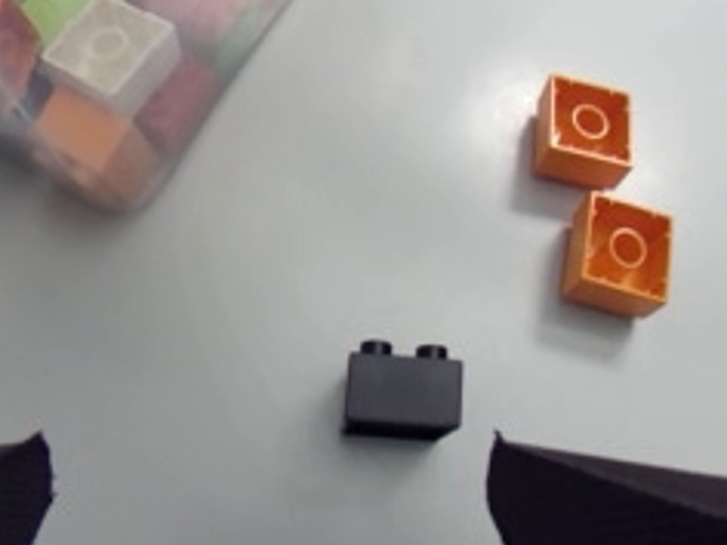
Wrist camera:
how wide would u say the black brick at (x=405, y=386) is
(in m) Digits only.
0.031
